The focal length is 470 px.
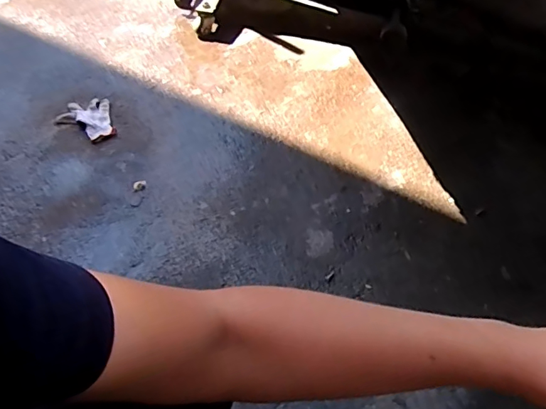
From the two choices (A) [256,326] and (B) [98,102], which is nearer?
(A) [256,326]

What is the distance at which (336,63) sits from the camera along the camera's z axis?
4.473ft

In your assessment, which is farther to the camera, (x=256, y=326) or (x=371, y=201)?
(x=371, y=201)

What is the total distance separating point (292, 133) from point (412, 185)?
1.073ft

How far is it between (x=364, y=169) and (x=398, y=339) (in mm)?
794

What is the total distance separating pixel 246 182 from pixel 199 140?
7.30 inches

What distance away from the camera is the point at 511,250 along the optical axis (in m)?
0.98

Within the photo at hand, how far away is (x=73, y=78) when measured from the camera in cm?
132.3

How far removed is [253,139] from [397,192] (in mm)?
375

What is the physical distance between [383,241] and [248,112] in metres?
0.51

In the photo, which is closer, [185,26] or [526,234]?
[526,234]

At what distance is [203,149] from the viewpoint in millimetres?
1141

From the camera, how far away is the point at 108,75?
1340mm

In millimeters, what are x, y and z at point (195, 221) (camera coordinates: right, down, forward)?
(-169, 38, 1015)

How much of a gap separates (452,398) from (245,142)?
28.20 inches

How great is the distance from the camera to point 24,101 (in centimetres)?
129.9

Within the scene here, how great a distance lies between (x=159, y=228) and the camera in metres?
1.01

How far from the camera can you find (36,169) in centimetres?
112.0

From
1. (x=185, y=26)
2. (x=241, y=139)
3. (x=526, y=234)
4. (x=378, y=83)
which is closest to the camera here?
(x=526, y=234)

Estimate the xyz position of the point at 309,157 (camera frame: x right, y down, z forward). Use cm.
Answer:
(9.0, -11.4, 113.9)

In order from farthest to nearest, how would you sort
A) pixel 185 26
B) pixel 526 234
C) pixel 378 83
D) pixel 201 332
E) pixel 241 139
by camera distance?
1. pixel 185 26
2. pixel 378 83
3. pixel 241 139
4. pixel 526 234
5. pixel 201 332

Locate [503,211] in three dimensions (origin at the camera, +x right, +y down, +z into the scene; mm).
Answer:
(518, 15, 1049)

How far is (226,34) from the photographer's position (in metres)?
1.48
